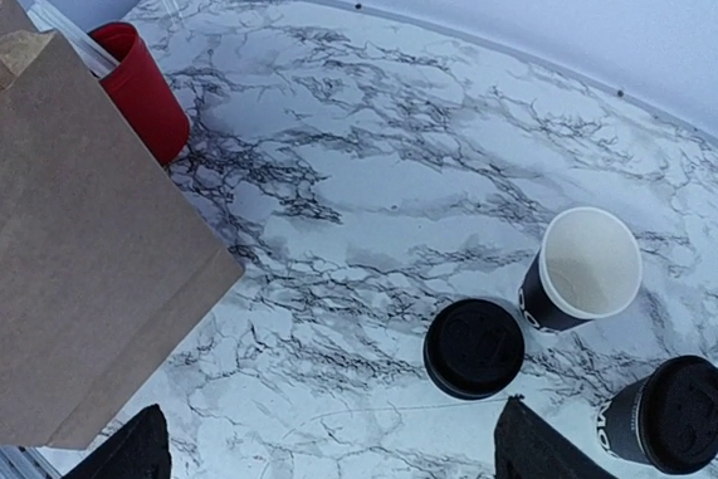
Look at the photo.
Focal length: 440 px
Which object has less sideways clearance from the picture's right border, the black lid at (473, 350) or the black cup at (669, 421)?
the black cup

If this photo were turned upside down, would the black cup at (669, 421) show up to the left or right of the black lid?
left

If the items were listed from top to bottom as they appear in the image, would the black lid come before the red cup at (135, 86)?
no

